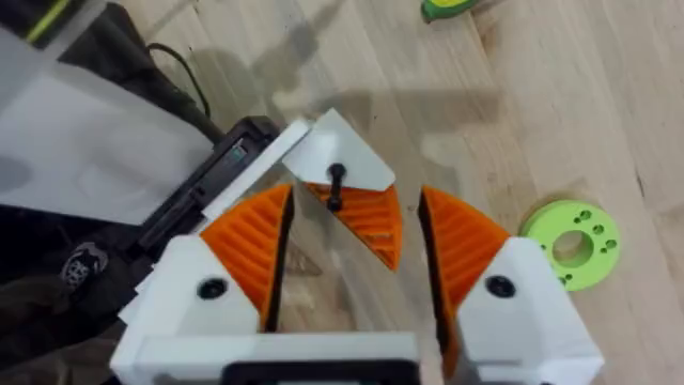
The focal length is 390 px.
Would the spot at column 486, row 228 be farther from the viewpoint than the screw located at column 337, row 187? Answer yes or no.
no
The spot at column 156, row 230: more than 0.1m from the lens or not? Answer yes or no.
yes
Is the spot at column 420, row 241 nearer the camera than the spot at column 126, row 149, or is it the reverse?
the spot at column 126, row 149
Report the point-to-point distance between the screw located at column 337, row 187 and the spot at column 156, row 230.
0.096m
Give the depth of the spot at column 632, row 327 relative to the camera.
0.405m
For the log: distance between the spot at column 632, row 327 and the spot at column 420, row 241?
0.239m
Quick one: depth of the spot at column 358, row 32?
0.359m
is the camera less than 0.2m away from the spot at column 527, row 113
Answer yes or no.
no
